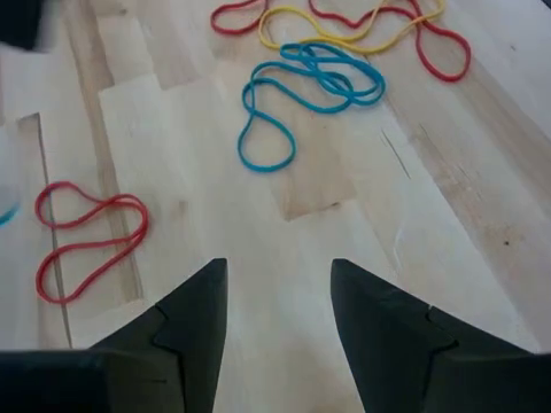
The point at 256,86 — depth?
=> The point at 256,86 sits about 25.3 cm away.
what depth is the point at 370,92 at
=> The point at 370,92 sits about 24.5 cm away.
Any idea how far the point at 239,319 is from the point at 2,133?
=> Best guess: 21.0 cm.
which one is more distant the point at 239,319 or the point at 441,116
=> The point at 441,116.
